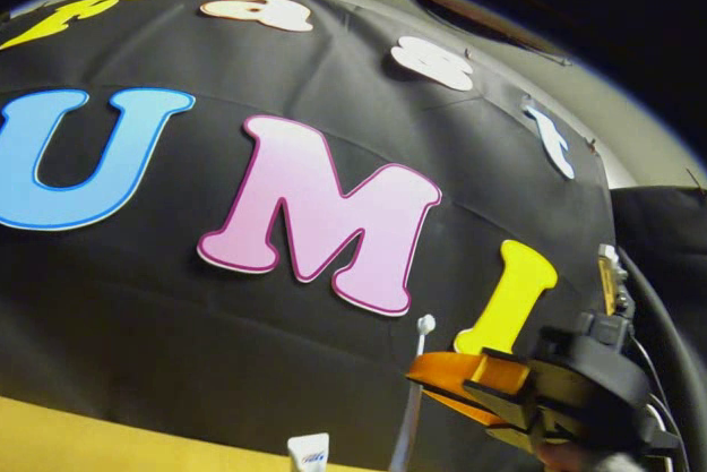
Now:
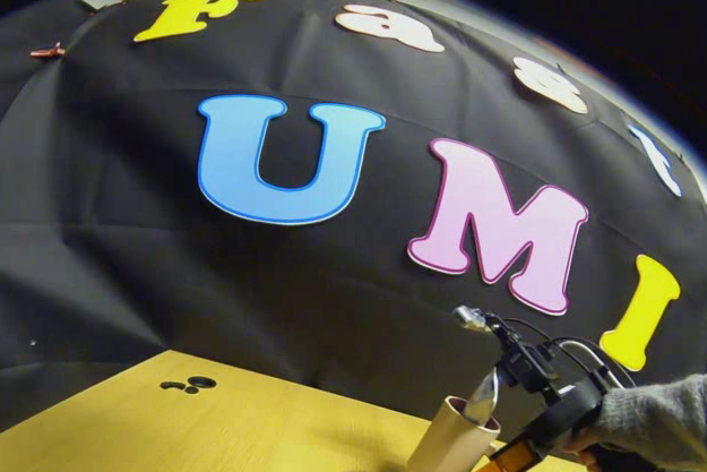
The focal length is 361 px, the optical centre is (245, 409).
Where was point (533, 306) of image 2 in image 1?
[364, 306]
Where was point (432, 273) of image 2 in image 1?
[230, 274]
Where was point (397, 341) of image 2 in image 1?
[191, 359]
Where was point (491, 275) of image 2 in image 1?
[307, 272]
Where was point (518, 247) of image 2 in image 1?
[344, 236]
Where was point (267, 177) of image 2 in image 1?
[44, 176]
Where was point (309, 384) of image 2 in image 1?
[106, 418]
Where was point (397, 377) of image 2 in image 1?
[197, 402]
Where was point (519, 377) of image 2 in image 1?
moved
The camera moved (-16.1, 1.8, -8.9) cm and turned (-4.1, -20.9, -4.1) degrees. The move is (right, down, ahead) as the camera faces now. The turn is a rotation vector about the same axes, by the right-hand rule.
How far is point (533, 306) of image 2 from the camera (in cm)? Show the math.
Same point in image 1: (364, 306)
Lens distortion: too large to triangulate
Estimated depth ≈ 51.0 cm
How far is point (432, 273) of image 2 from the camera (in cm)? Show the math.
Same point in image 1: (230, 274)
Lens distortion: too large to triangulate
Estimated depth ≈ 54.9 cm
